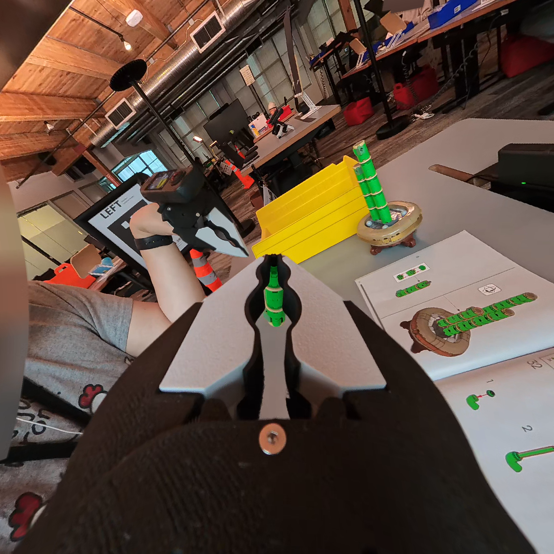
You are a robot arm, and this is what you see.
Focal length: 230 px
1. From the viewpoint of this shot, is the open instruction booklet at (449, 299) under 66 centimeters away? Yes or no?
yes
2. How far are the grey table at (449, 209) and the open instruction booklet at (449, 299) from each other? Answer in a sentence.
My estimate is 20.3 centimeters.
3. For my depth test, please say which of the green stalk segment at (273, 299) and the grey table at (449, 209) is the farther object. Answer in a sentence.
The more distant is the grey table.
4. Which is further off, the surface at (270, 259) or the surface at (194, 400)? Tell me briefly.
the surface at (270, 259)
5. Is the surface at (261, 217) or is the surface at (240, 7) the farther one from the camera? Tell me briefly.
Probably the surface at (240, 7).
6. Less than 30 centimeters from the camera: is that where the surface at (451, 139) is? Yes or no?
no
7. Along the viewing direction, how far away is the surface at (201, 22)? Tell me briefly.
456.9 centimeters from the camera.
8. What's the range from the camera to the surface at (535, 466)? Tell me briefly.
Roughly 17.1 centimeters.
